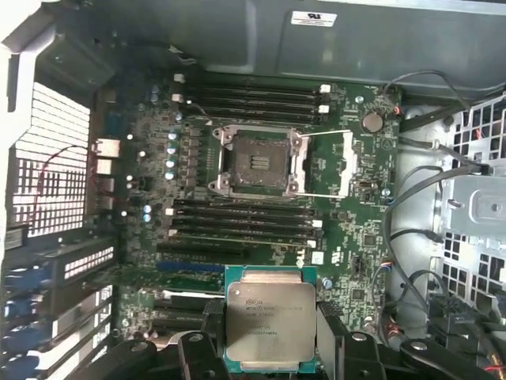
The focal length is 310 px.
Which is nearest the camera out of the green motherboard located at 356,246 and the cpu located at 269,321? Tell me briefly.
The cpu is nearer.

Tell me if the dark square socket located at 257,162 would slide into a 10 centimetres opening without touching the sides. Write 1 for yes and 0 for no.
1

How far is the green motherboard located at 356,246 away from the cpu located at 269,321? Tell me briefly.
Estimated: 21.1 centimetres.

